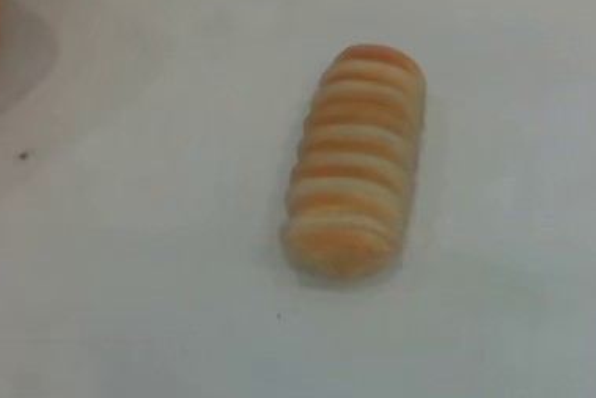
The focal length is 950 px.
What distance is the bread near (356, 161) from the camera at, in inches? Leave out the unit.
19.4
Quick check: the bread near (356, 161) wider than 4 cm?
yes
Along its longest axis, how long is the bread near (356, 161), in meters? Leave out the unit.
0.135
